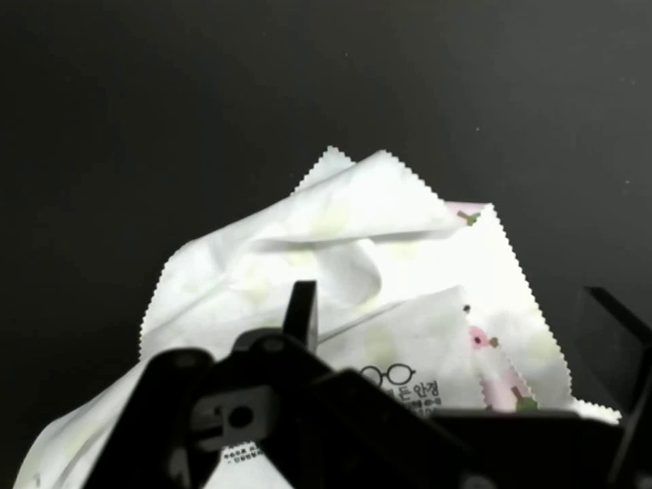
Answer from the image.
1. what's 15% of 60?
It's 9
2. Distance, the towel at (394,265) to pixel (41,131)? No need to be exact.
165 mm
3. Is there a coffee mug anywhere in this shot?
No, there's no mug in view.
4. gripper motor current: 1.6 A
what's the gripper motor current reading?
1.6 A
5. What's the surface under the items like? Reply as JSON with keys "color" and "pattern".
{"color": "dark grey to black", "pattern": "plain"}
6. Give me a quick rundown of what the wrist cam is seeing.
A few thin, pale cloths with zigzag-cut edges lie in a loose, overlapping pile. One has a small glasses drawing and Korean text printed on it, and bits of pink pattern show on the right. Dark gripper parts block much of the lower part of the view.
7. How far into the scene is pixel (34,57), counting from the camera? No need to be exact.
224 mm
